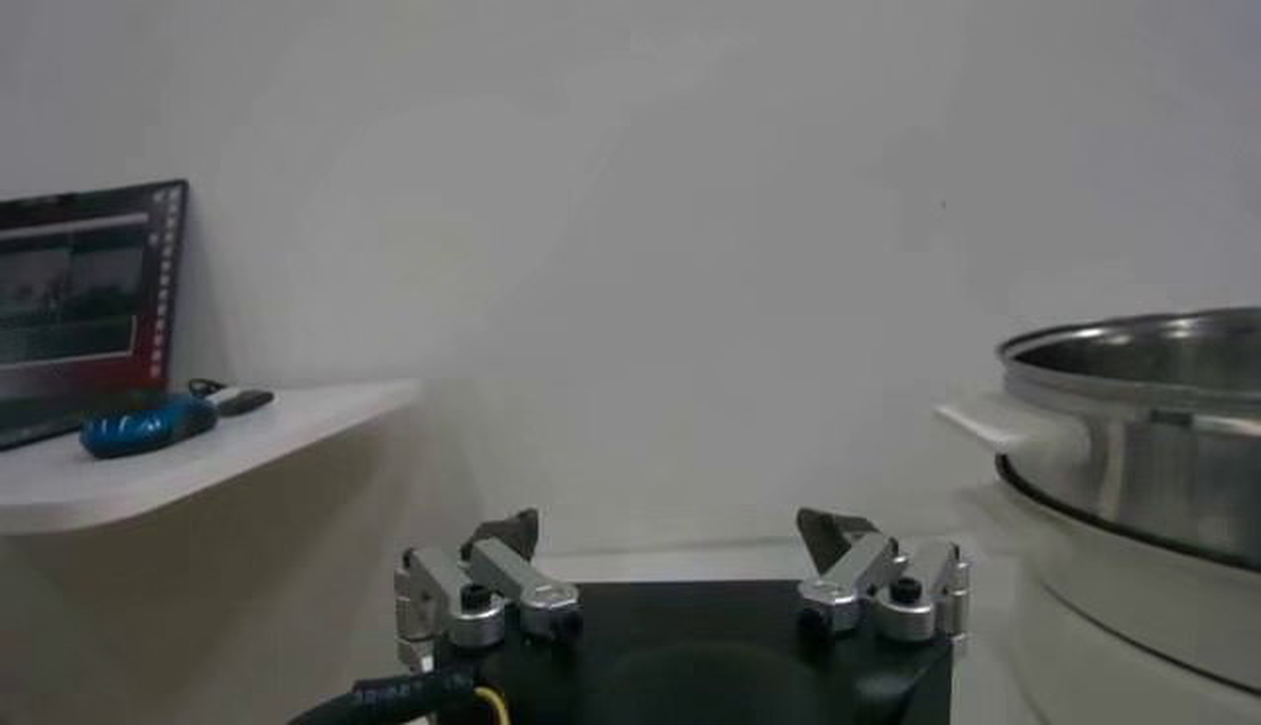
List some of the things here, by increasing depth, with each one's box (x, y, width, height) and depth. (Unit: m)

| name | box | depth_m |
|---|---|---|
| metal steamer pot | [938, 307, 323, 264] | 0.280 |
| blue computer mouse | [81, 394, 138, 65] | 0.445 |
| laptop | [0, 181, 189, 268] | 0.677 |

